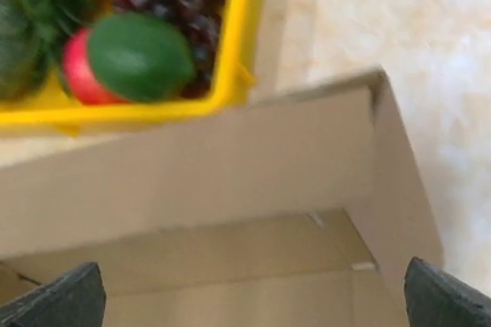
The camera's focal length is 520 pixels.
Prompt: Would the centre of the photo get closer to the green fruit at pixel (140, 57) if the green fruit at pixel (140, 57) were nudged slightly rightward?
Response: yes

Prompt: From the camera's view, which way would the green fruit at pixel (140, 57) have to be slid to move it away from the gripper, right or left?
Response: left

